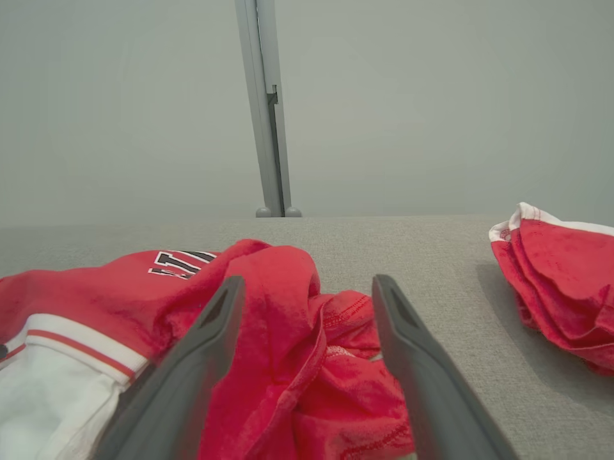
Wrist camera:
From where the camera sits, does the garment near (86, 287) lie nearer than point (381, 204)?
Yes

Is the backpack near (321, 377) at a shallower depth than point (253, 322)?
No backpack in view

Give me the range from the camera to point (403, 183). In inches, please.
About 28.6 inches

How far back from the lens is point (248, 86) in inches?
About 26.1 inches

